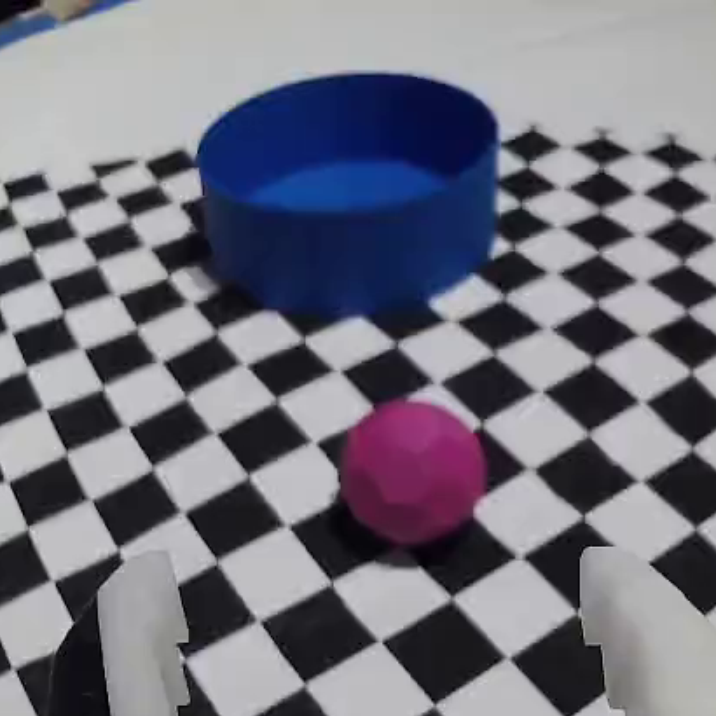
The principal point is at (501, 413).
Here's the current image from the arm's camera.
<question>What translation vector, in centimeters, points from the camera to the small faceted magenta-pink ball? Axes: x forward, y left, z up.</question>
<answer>[20.8, 1.9, -1.1]</answer>
